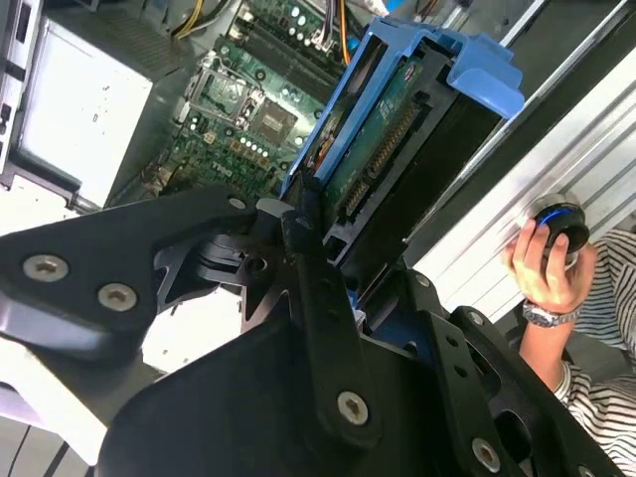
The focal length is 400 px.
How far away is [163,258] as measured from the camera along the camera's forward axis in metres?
0.09

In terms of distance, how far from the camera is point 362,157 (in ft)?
0.41

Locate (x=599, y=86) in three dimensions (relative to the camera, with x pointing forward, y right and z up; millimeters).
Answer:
(428, 311, 164)

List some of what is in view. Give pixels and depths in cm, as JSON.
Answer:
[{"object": "disk", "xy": [397, 124], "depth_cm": 11.2}]

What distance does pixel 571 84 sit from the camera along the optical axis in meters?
0.26

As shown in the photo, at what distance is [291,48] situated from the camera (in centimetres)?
38.9

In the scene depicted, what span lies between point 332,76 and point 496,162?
19.4cm

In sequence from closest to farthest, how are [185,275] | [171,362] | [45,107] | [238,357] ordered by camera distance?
1. [238,357]
2. [185,275]
3. [45,107]
4. [171,362]

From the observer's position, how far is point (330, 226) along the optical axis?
12.7 cm

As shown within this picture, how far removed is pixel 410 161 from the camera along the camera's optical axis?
114mm

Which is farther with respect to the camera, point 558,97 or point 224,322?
point 224,322

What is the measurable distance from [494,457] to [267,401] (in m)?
0.04

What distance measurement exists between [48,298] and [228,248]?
0.169 feet

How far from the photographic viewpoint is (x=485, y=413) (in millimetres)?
76

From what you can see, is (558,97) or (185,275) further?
(558,97)

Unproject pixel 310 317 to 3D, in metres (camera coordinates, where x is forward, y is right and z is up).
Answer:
(0.078, -0.001, -0.016)

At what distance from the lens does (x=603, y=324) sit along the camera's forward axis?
2.606 ft

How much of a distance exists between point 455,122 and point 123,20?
358mm
